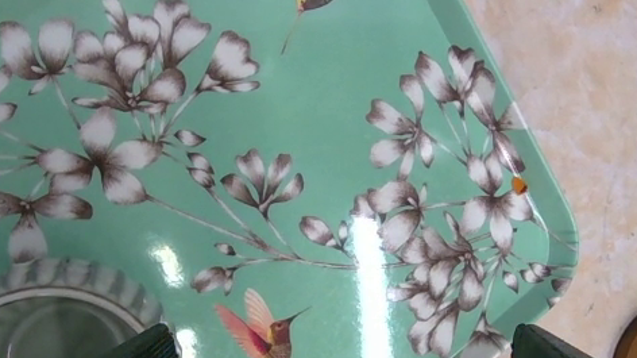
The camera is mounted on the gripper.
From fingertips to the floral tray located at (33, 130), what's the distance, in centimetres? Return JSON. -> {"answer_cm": 21.3}
